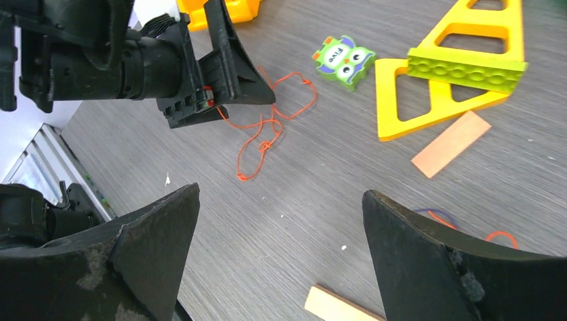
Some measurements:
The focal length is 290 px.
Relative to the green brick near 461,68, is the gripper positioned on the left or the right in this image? left
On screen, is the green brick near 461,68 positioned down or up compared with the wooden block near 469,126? up
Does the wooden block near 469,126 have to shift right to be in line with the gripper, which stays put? no
